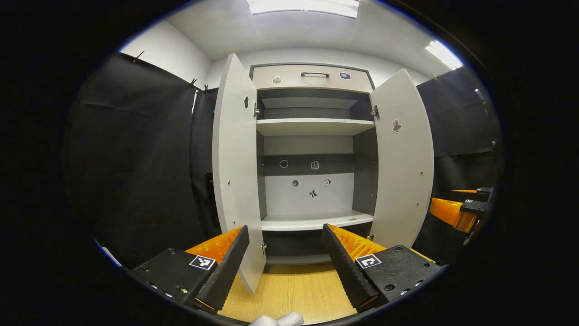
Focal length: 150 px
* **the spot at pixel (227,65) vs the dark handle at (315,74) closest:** The spot at pixel (227,65).
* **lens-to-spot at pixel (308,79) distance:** 0.440m.
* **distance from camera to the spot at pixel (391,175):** 0.369m.
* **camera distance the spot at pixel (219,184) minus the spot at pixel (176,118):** -0.462m.
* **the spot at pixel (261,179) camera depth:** 0.617m.
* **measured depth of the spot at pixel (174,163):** 0.701m.
